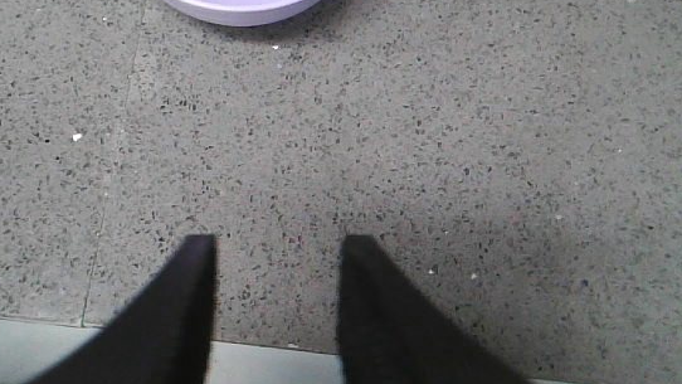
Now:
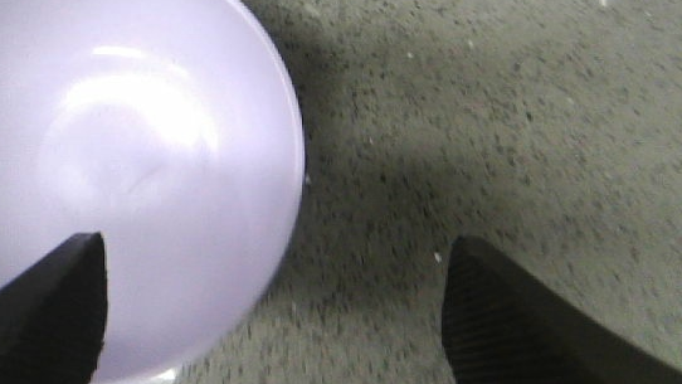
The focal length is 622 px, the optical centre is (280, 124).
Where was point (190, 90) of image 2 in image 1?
out of view
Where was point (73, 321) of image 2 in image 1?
on the gripper
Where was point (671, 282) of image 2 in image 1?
[651, 51]
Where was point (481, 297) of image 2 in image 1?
on the gripper
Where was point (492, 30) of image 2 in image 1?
out of view
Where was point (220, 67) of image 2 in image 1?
out of view
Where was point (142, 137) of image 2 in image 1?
out of view
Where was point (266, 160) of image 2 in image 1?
out of view
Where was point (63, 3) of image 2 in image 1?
out of view
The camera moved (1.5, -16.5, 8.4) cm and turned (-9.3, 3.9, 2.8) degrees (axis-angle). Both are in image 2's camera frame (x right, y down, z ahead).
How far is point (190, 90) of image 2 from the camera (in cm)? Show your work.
Match in image 1: out of view, so can't triangulate
Estimated depth: about 23.2 cm
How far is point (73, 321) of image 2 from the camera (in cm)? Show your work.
Match in image 1: it moves with the camera, so can't triangulate
Estimated depth: about 10.0 cm
